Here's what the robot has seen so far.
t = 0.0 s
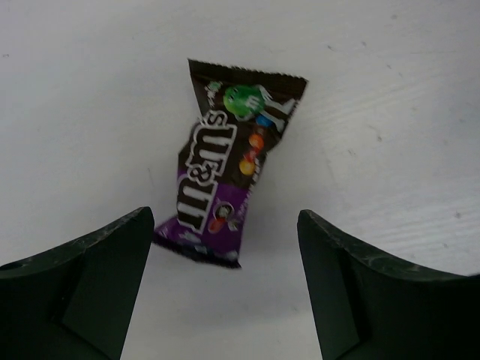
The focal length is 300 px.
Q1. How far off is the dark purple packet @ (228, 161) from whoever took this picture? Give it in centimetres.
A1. 16.5 cm.

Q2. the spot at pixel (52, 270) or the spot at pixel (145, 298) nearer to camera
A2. The spot at pixel (52, 270).

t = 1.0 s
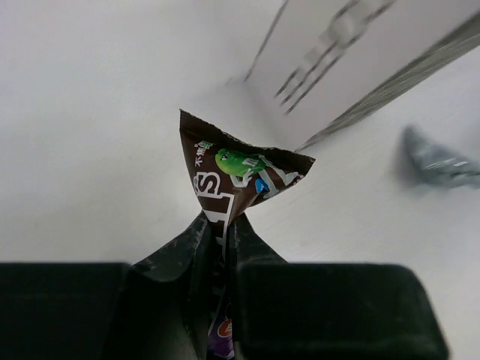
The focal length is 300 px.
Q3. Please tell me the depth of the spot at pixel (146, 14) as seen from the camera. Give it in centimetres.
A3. 32.2 cm.

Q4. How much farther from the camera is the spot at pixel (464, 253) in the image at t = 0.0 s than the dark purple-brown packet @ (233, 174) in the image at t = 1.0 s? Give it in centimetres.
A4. 4.5 cm.

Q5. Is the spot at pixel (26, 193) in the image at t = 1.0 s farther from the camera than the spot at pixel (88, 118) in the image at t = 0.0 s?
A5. Yep.

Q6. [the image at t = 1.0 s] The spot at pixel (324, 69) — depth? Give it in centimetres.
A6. 20.6 cm.

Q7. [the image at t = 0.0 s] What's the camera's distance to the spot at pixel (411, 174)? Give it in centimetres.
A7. 17.0 cm.

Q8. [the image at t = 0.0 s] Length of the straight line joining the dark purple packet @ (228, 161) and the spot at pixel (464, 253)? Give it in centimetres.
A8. 14.6 cm.

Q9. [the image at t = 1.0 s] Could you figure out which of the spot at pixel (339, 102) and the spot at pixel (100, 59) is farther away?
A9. The spot at pixel (100, 59).

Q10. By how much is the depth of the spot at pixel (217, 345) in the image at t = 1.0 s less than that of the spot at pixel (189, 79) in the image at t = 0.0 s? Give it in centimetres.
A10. 6.6 cm.

